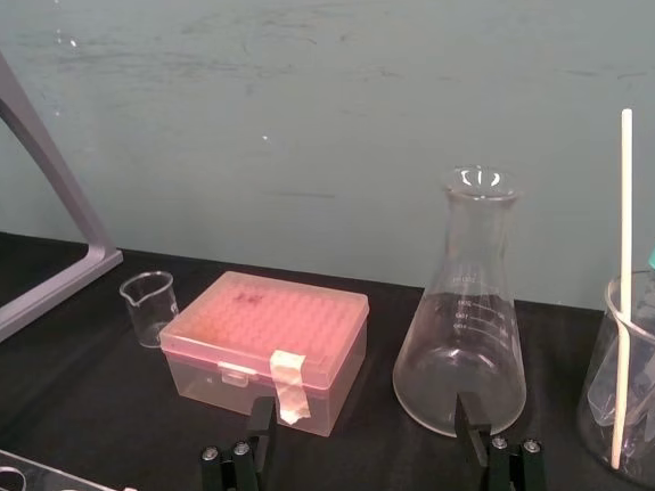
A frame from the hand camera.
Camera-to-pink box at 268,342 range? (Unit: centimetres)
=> 27.5 cm
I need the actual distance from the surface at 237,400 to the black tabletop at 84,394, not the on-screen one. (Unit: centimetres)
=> 11.7 cm
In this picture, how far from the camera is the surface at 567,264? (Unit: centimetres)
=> 62.6 cm
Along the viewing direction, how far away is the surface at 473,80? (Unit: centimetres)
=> 55.5 cm
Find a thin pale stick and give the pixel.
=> 624,281
